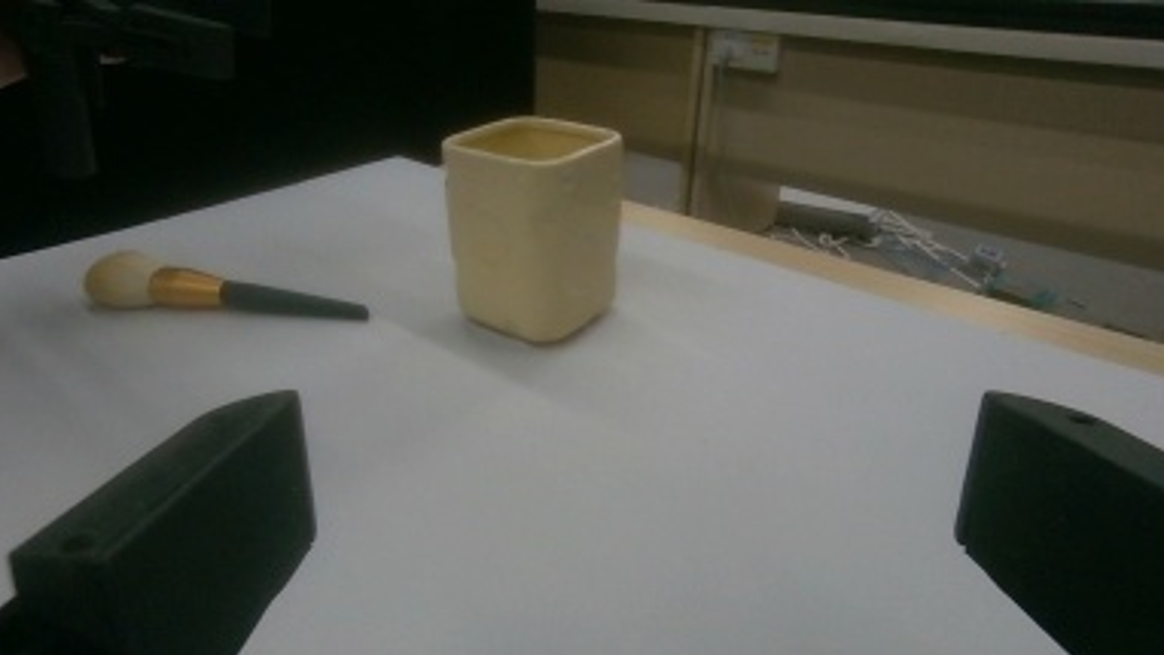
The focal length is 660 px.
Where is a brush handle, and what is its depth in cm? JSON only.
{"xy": [245, 297], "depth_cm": 41.4}
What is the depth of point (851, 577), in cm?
24.7
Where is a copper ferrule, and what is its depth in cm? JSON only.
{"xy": [181, 287], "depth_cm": 41.2}
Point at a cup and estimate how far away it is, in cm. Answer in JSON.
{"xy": [531, 166], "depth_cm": 32.3}
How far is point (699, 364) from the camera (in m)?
0.371
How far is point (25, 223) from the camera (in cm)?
59.9
